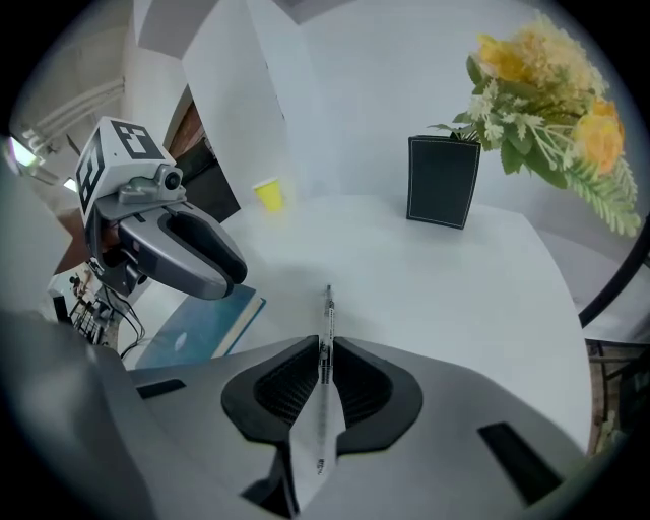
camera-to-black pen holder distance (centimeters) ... 15
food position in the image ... No food visible
